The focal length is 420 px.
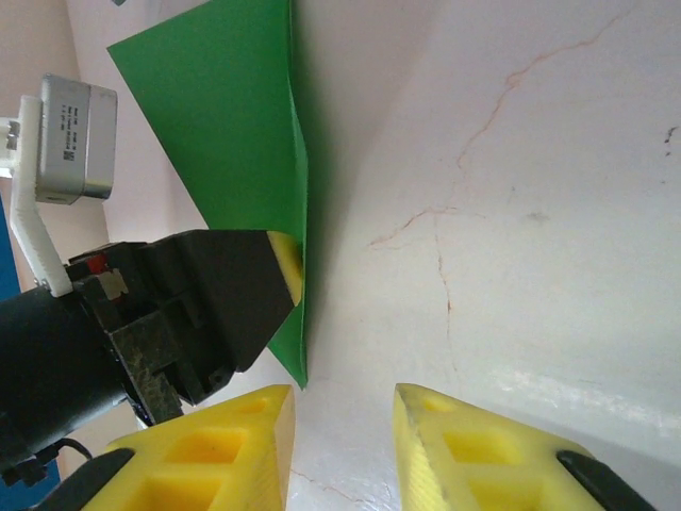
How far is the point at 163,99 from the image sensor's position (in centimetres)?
20.2

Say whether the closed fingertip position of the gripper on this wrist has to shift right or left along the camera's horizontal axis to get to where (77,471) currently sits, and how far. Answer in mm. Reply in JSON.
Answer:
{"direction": "left", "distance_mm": 38}

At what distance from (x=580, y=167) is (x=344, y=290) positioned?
11.5 cm

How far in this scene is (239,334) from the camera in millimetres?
165

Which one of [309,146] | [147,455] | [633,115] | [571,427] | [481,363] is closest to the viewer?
[147,455]

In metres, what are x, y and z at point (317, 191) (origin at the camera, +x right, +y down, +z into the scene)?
(-0.010, -0.031, 0.202)

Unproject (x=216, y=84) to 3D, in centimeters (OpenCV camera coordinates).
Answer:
(-5.9, -8.2, 20.0)

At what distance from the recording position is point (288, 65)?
0.647 feet

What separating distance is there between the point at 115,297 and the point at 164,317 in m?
0.02

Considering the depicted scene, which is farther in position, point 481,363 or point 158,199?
point 158,199

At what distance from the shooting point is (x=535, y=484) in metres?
0.06

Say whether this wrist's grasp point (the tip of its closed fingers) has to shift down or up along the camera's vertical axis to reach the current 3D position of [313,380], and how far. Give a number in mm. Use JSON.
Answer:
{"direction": "down", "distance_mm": 37}

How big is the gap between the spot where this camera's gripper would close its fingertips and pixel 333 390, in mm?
131

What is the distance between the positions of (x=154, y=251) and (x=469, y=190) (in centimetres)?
11.2

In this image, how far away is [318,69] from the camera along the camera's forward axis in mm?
187

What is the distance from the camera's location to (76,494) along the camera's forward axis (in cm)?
5.4

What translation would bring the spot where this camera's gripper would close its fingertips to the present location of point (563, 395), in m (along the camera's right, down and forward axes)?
(0.065, 0.008, 0.028)

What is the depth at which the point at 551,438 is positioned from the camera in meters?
0.07

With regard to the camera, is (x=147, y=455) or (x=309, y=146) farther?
(x=309, y=146)

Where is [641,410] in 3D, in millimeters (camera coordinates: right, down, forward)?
(78, 40, 107)

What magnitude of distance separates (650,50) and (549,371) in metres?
0.09

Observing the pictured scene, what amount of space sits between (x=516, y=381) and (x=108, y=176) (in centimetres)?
16.2

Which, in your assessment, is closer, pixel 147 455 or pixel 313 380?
pixel 147 455

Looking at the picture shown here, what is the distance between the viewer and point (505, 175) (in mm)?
125

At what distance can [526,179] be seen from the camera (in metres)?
0.12

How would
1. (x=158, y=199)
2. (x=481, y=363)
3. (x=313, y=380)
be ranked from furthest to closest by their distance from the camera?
(x=158, y=199)
(x=313, y=380)
(x=481, y=363)

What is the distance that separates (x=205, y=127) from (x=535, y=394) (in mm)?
182
